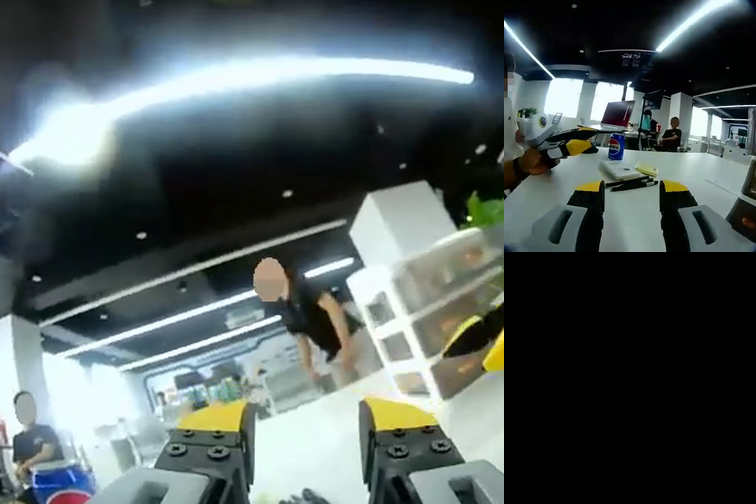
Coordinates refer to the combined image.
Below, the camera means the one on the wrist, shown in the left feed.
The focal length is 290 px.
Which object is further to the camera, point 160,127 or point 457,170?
point 457,170

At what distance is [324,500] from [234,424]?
8.31 inches

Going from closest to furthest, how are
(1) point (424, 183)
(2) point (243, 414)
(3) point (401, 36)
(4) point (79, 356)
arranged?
(2) point (243, 414) → (3) point (401, 36) → (1) point (424, 183) → (4) point (79, 356)

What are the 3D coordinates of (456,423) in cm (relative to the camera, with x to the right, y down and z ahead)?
(22.1, 19.4, 22.5)

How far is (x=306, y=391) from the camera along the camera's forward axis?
2377mm

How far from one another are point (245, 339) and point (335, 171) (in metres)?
3.712

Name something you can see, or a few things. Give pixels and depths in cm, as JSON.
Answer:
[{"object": "green plant", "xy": [491, 213], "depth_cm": 57.7}]

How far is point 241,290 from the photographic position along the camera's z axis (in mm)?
4998

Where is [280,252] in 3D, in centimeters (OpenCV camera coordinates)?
(42.4, 1.0, 440.0)

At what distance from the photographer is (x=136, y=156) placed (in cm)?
231.0

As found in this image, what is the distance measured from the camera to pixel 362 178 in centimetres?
340.0

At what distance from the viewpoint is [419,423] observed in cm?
6.8

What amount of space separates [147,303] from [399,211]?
3.883 m

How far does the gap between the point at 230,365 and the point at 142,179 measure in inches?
157.64

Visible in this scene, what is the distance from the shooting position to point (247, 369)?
5.266 meters

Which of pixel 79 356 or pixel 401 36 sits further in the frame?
pixel 79 356

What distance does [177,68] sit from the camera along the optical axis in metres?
1.761

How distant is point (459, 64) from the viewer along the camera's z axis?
2.072 metres
